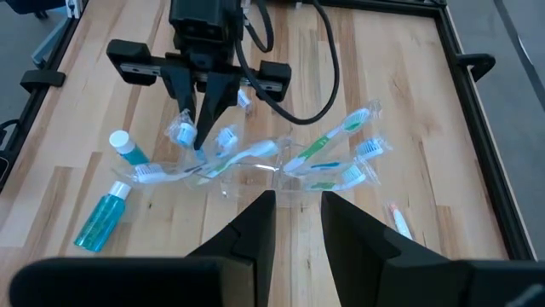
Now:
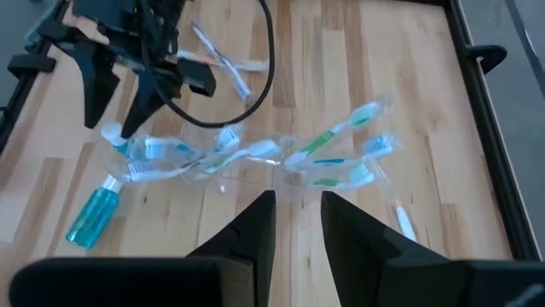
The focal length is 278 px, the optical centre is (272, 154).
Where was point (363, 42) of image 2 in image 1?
[357, 52]
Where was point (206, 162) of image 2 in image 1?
[208, 167]
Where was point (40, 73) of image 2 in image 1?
[51, 88]
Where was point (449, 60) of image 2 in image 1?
[440, 68]
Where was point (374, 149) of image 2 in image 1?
[365, 151]
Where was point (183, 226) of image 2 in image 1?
[187, 230]
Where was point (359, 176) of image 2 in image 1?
[352, 177]
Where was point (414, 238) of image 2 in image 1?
[412, 239]
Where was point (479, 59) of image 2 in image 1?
[469, 67]
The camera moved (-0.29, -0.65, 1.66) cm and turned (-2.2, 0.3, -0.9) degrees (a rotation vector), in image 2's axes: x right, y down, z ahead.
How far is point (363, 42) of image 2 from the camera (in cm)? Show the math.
Same point in image 1: (357, 52)
Lens distortion: small
With the camera's turn undone = (357, 52) rotated by (2.2, -0.3, 0.9) degrees = (358, 41)
Parallax in x = 358 - 363 = -5 px, too small to triangulate
Depth by eye ≈ 51.9 cm
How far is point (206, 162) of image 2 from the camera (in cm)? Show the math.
Same point in image 1: (208, 167)
Lens distortion: small
With the camera's turn undone = (208, 167) rotated by (2.2, -0.3, 0.9) degrees = (206, 155)
Parallax in y = 155 - 162 = -7 px, too small to triangulate
Depth by eye ≈ 30.8 cm
